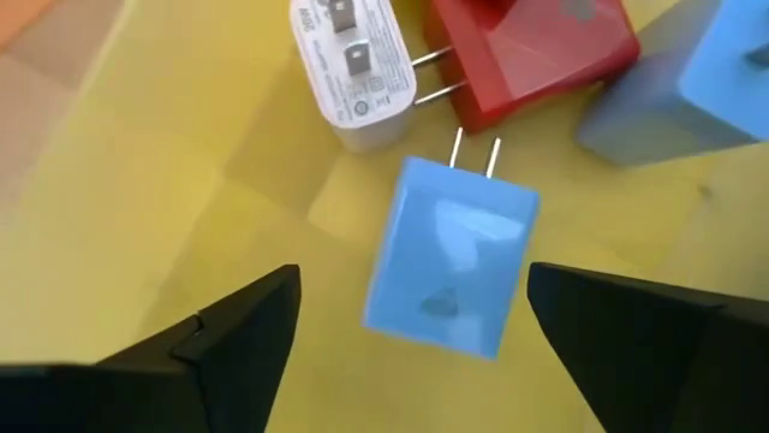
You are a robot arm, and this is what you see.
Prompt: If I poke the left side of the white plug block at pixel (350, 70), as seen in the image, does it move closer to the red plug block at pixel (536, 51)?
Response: yes

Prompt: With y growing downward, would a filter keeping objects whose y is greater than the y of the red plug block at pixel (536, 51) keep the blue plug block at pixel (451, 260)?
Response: yes

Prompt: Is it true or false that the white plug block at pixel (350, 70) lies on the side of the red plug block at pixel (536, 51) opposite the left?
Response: false

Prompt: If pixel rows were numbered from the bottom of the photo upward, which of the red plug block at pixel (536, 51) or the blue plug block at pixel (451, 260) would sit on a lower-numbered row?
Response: the blue plug block

